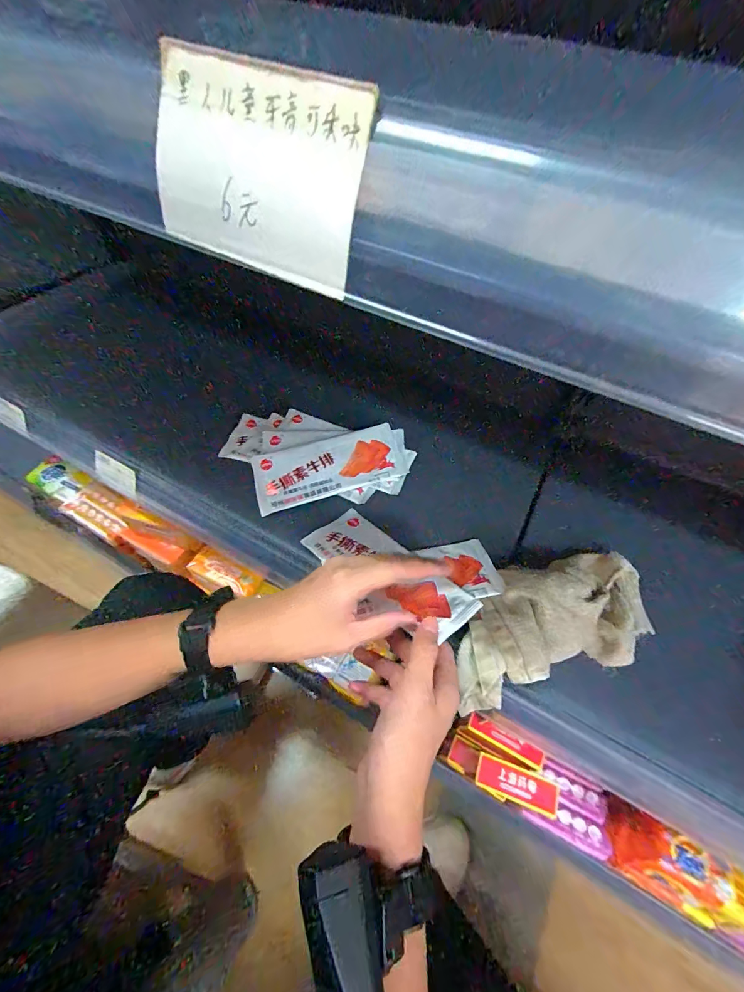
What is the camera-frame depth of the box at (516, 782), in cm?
43.5
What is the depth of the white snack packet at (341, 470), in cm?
45.7
